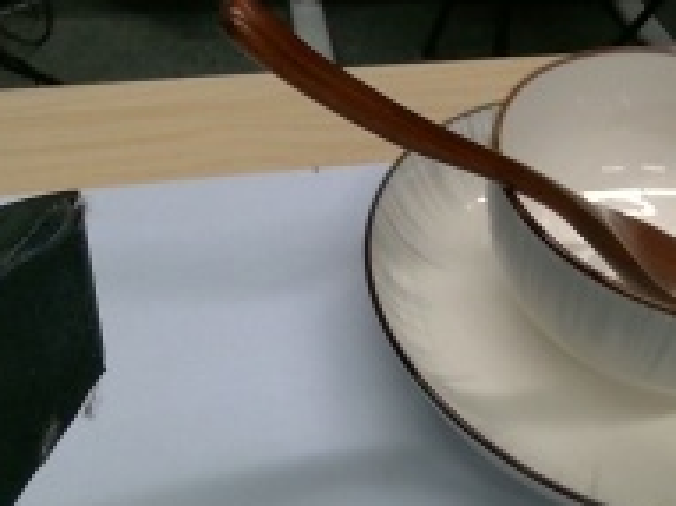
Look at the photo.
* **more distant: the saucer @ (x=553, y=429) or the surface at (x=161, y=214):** surface at (x=161, y=214)
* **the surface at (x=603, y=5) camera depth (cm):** 166.2
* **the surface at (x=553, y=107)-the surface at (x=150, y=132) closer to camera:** surface at (x=553, y=107)
